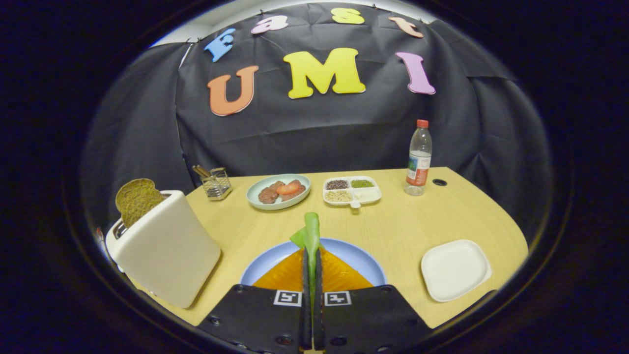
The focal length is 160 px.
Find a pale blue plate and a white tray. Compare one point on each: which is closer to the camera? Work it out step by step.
Pale blue plate: pixel (359, 259), depth ≈ 20.5 cm
White tray: pixel (367, 194), depth ≈ 41.1 cm
Comparison: 20.5 < 41.1
Closer: pale blue plate
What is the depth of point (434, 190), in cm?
40.4
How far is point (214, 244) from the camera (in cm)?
20.8
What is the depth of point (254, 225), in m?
0.332
